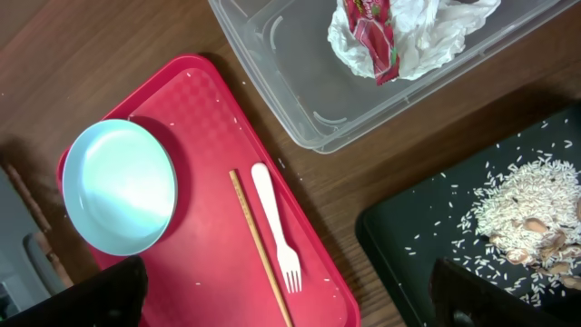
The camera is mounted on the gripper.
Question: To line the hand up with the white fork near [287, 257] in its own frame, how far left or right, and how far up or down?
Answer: 0.2 cm left; 18.1 cm down.

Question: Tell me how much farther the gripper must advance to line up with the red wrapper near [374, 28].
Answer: Roughly 24.9 cm.

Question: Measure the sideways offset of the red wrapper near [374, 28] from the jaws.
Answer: 8.4 cm right.

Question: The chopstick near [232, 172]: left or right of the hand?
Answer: Left.

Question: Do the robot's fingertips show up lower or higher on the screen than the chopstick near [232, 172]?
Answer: Lower.

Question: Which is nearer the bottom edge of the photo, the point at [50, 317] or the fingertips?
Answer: The point at [50, 317].

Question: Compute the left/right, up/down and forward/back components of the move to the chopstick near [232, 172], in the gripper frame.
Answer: 7.1 cm left; 9.4 cm down; 26.1 cm forward.

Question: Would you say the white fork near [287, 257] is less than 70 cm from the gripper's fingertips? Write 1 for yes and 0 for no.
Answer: 1

